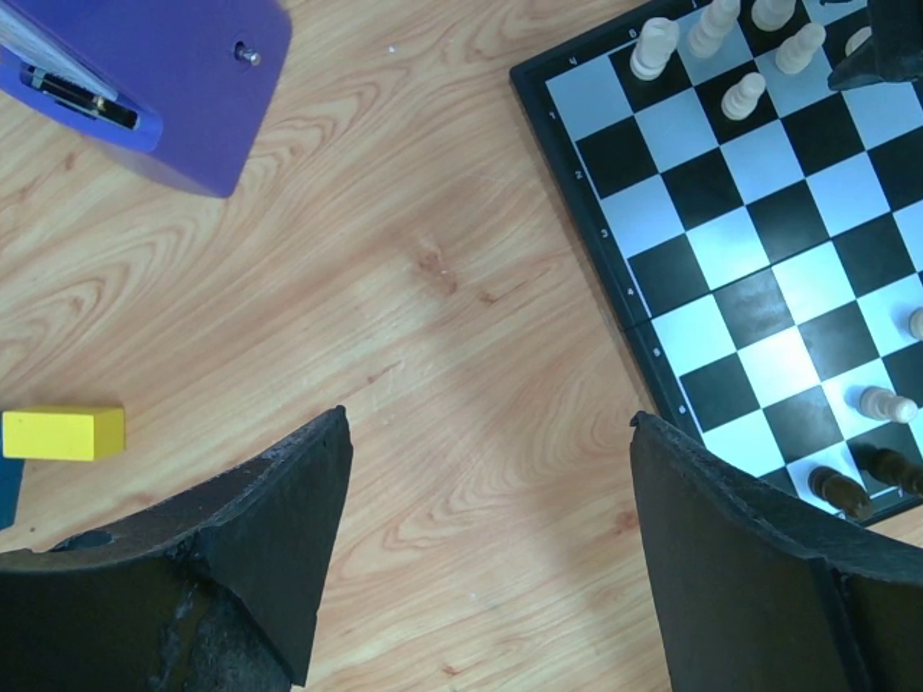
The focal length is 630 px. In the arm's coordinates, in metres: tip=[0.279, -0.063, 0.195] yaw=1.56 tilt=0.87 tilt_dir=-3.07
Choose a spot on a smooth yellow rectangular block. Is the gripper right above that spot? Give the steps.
Smooth yellow rectangular block: pixel (65, 433)
Spot straight below the gripper: (519, 376)
Gap right in the image ≈ -0.235 m
Gap up in the image ≈ -0.034 m
Image right, in the arm's axes = (cos(yaw), sin(yaw)) = (cos(1.56), sin(1.56)) = (0.011, 1.000)
Image up, in the arm's axes = (-sin(yaw), cos(yaw)) = (-1.000, 0.011)
Move = gap right · image right + gap up · image up = -0.235 · (0.011, 1.000) + (-0.034) · (-1.000, 0.011) = (0.031, -0.235) m
New position = tip + move = (0.279, -0.063) + (0.031, -0.235) = (0.310, -0.298) m
Length of the move = √(0.031² + (-0.235)²) = 0.237 m
Lined up (within 0.02 m)? 0.237 ≥ 0.02, so no
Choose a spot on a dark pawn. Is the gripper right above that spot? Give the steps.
Dark pawn: pixel (834, 486)
Spot straight below the gripper: (519, 376)
Gap right in the image ≈ 0.152 m
Gap up in the image ≈ -0.048 m
Image right, in the arm's axes = (cos(yaw), sin(yaw)) = (cos(1.56), sin(1.56)) = (0.011, 1.000)
Image up, in the arm's axes = (-sin(yaw), cos(yaw)) = (-1.000, 0.011)
Move = gap right · image right + gap up · image up = 0.152 · (0.011, 1.000) + (-0.048) · (-1.000, 0.011) = (0.050, 0.151) m
New position = tip + move = (0.279, -0.063) + (0.050, 0.151) = (0.329, 0.088) m
Length of the move = √(0.050² + 0.151²) = 0.159 m
Lined up (within 0.02 m)? 0.159 ≥ 0.02, so no
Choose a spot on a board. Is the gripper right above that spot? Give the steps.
Board: pixel (847, 209)
Spot straight below the gripper: (519, 376)
Gap right in the image ≈ 0.159 m
Gap up in the image ≈ 0.086 m
Image right, in the arm's axes = (cos(yaw), sin(yaw)) = (cos(1.56), sin(1.56)) = (0.011, 1.000)
Image up, in the arm's axes = (-sin(yaw), cos(yaw)) = (-1.000, 0.011)
Move = gap right · image right + gap up · image up = 0.159 · (0.011, 1.000) + 0.086 · (-1.000, 0.011) = (-0.084, 0.160) m
New position = tip + move = (0.279, -0.063) + (-0.084, 0.160) = (0.195, 0.097) m
Length of the move = √((-0.084)² + 0.160²) = 0.181 m
Lined up (within 0.02 m)? 0.181 ≥ 0.02, so no
